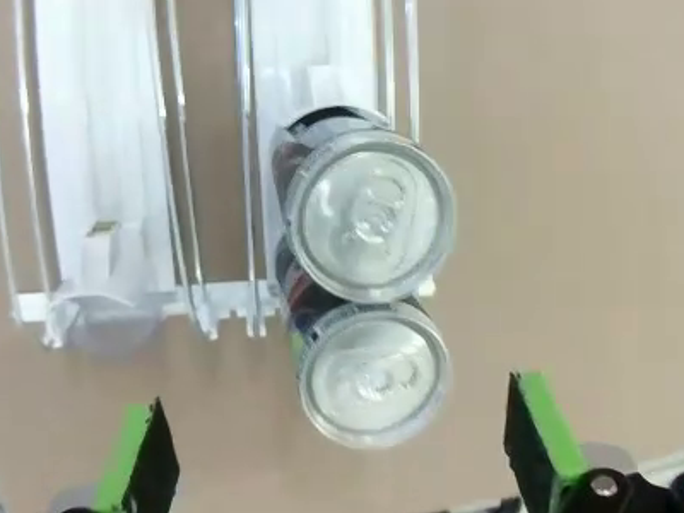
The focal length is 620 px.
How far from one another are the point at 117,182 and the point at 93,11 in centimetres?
9.3

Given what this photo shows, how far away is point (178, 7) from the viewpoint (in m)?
0.298

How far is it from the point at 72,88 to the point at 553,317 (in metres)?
0.324

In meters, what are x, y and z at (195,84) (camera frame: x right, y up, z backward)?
(-0.077, 0.090, -0.311)

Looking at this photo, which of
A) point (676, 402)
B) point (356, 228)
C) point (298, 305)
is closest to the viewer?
point (356, 228)

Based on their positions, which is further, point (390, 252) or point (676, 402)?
point (676, 402)

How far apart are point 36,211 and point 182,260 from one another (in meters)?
0.089

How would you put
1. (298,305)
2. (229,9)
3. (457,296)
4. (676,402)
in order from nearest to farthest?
(298,305), (229,9), (457,296), (676,402)

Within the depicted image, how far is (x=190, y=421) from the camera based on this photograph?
0.371m

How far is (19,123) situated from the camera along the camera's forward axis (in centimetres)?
30.2

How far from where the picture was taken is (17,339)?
1.111 ft

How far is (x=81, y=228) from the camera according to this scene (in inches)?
12.58

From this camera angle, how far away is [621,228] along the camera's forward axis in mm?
380

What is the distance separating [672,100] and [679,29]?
0.155 ft

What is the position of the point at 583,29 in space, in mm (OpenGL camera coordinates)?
(147, 135, -337)

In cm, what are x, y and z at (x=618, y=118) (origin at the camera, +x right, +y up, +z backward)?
(17.5, 8.5, -35.8)

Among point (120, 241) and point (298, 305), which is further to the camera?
point (120, 241)

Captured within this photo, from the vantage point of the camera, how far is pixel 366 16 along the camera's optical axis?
0.312 metres

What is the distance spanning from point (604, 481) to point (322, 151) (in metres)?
0.131

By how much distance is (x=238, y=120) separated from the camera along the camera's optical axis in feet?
1.049

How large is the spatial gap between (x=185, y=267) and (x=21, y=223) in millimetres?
99

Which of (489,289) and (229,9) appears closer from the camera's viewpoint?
(229,9)

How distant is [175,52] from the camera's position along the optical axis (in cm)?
30.4
